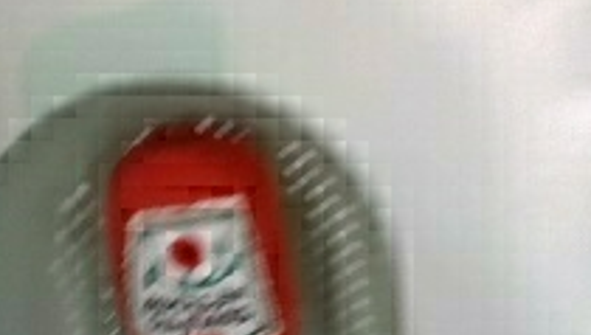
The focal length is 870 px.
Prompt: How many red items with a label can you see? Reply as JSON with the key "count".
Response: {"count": 1}

Prompt: So how far away from us is the point near (4, 302) in this picture?
Response: 32cm

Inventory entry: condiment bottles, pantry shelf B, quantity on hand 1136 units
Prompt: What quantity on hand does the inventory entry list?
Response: 1136 units

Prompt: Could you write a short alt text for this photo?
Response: A blurry red bottle-shaped item with a white label lies in a rounded grey container on a pale surface.

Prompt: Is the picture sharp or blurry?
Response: It is quite blurry, with blocky compression marks and streaky smearing.

